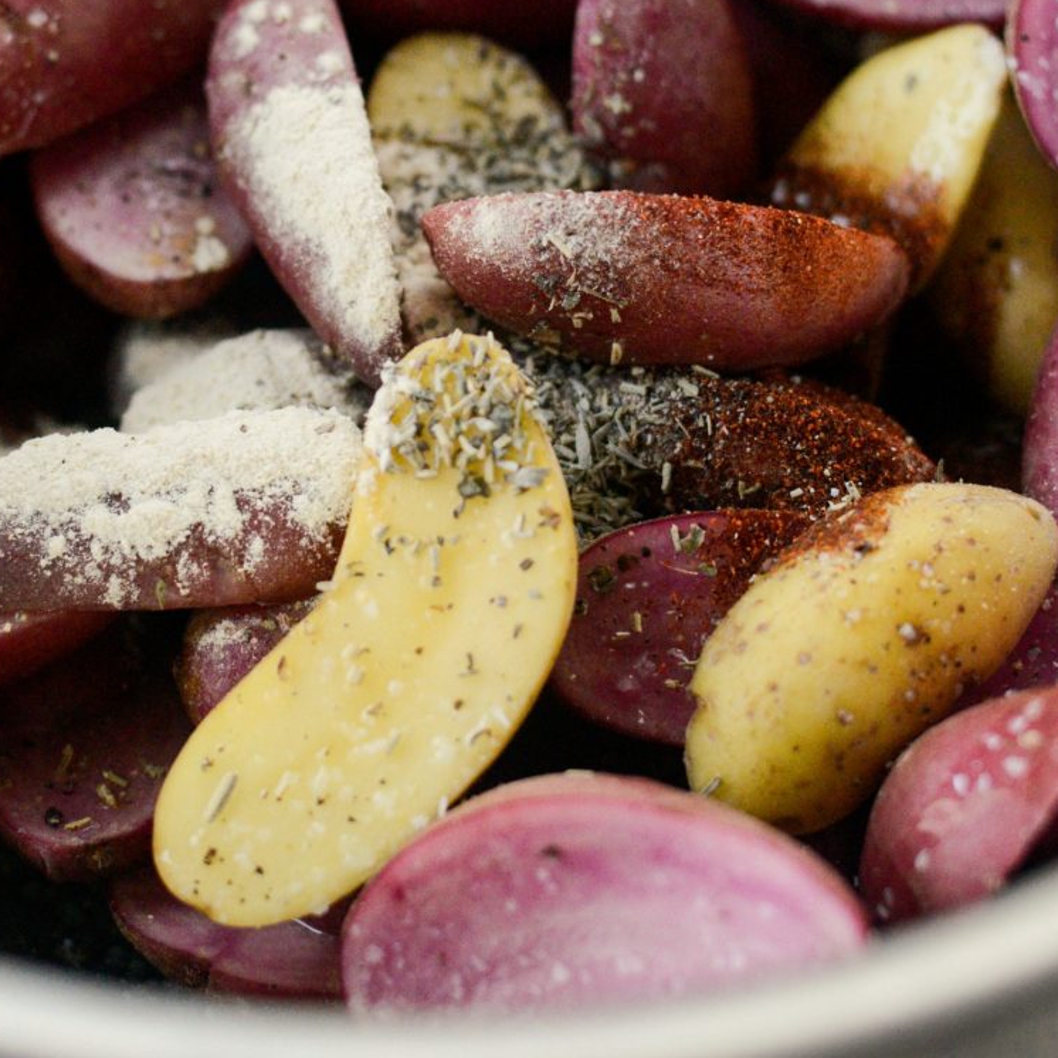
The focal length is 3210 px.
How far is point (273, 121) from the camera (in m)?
0.363
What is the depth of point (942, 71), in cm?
37.4
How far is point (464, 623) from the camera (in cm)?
32.2
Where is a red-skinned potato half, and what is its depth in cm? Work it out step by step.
Location: (587, 905)
Endpoints: (348, 921), (843, 885)
Span in pixels = √((843 - 348)² + (921 - 885)²) = 496 px
Physical span ≈ 4.6 cm
Distance from the camera = focal length · physical span / span in pixels = 3210 · 4.6 / 496 = 29.8 cm
